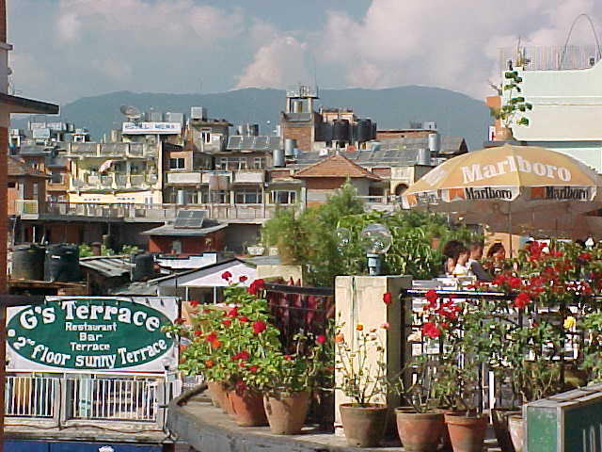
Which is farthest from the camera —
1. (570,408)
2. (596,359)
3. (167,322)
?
(167,322)

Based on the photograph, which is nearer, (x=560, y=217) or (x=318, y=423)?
(x=318, y=423)

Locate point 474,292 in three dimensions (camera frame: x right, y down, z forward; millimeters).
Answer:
(1351, 516, 9430)

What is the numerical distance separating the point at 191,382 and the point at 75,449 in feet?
8.94

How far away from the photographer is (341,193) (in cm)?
4925

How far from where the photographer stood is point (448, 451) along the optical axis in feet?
29.5

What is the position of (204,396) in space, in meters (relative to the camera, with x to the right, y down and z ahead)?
(-0.96, 1.70, 12.04)

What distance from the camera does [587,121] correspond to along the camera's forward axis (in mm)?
30297

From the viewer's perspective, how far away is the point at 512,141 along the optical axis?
18828 mm

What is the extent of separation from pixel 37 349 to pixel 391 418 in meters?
12.6

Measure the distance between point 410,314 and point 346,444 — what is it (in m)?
1.13

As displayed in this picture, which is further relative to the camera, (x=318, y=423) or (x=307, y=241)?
(x=307, y=241)

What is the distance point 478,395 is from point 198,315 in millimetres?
2634

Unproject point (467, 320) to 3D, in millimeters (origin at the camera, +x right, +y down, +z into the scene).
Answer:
(1228, 695, 8914)

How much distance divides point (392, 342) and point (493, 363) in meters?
0.80

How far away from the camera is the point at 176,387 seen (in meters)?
20.1

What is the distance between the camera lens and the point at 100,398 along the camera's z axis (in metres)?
21.9

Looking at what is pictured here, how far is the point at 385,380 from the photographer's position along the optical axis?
30.5 ft

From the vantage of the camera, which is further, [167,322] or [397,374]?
[167,322]

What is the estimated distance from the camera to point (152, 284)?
30.6 metres

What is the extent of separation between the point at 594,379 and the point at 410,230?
15995 millimetres

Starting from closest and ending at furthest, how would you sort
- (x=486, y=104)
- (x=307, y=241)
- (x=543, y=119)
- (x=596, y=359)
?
(x=596, y=359)
(x=307, y=241)
(x=543, y=119)
(x=486, y=104)

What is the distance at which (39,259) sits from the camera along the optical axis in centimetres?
3325
